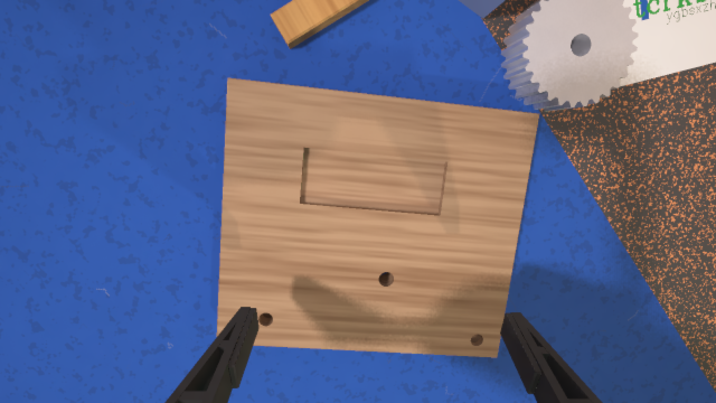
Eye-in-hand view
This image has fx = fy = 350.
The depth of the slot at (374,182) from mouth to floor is 0.4 centimeters.
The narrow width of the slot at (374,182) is 2.5 centimeters.
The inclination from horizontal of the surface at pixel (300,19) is 0°.
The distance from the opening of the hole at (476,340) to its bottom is 0.3 centimeters.
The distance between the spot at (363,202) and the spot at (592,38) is 12.3 centimeters.
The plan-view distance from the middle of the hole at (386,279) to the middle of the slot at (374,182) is 4.7 centimeters.
